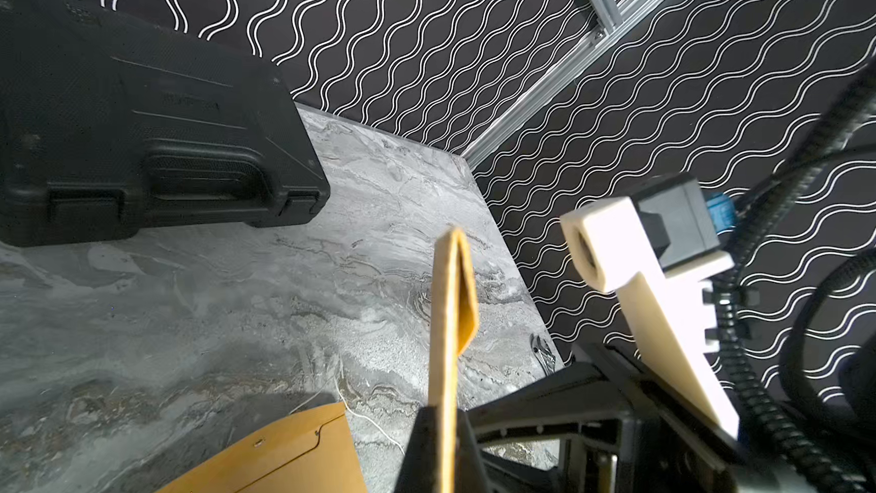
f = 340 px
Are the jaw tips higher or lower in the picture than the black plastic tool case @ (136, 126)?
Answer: Lower
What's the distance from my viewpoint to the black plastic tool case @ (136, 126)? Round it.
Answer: Around 25 cm
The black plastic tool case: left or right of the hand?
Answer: Left
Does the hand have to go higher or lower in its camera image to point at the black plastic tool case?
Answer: Up
